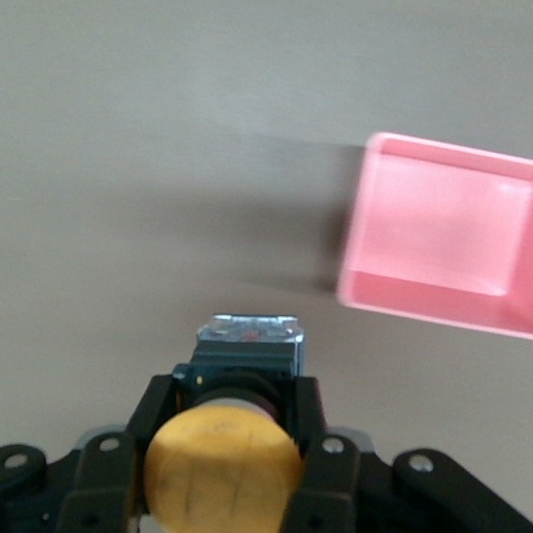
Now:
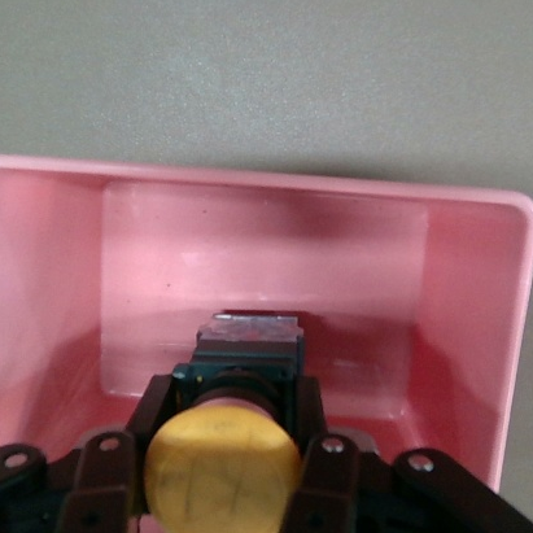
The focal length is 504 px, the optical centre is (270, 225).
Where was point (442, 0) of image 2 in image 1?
out of view
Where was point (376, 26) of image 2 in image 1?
[516, 85]
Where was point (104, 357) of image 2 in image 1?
[345, 245]
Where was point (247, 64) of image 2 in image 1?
[447, 96]
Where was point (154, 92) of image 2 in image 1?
[397, 105]
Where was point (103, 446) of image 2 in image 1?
on the gripper
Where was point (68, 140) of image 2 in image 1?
[347, 124]
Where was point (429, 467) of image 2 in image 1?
on the gripper
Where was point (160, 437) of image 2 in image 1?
on the gripper
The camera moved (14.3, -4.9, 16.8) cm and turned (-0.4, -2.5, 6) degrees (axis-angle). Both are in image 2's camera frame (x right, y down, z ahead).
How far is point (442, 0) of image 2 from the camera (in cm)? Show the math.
Match in image 1: out of view, so can't triangulate
Depth by eye ≈ 18.4 cm
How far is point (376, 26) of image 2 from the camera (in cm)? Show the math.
Match in image 1: (516, 85)
Lens distortion: small
With the camera's turn undone = (516, 85) rotated by (0.4, 2.5, -6) degrees = (528, 51)
Parallax in x = 528 − 376 = 152 px
Pixels from centre = 528 − 270 = 258 px
Depth = (focal length × move right − pixels from centre × move ahead) / parallax = (504 × 14.3 − 258 × 16.8) / 152 = (7207.2 − 4334.4) / 152 = 2872.8 / 152 = 18.9 cm
